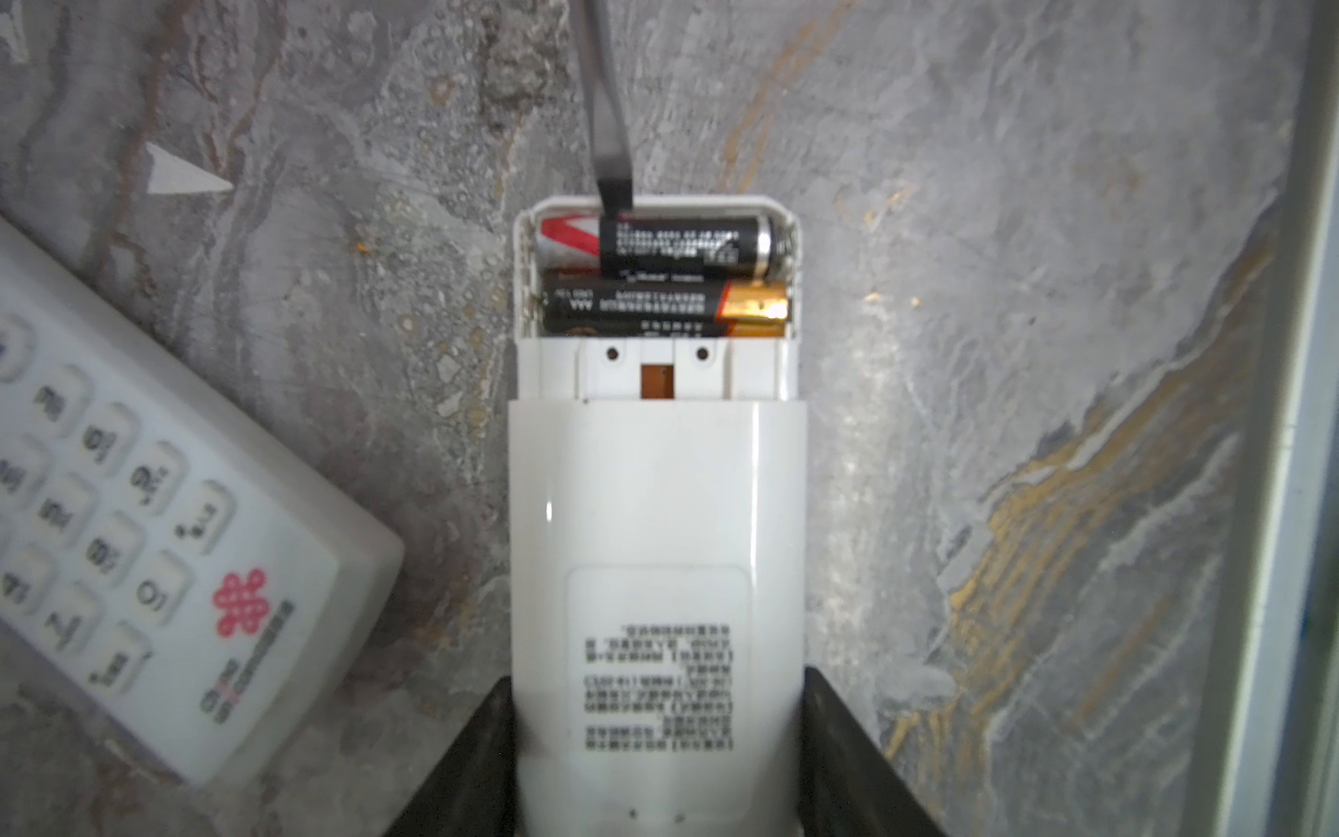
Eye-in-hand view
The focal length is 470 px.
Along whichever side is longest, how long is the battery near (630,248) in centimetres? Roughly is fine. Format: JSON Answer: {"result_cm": 4}
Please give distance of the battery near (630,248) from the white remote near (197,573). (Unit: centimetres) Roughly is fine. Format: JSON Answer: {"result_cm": 9}
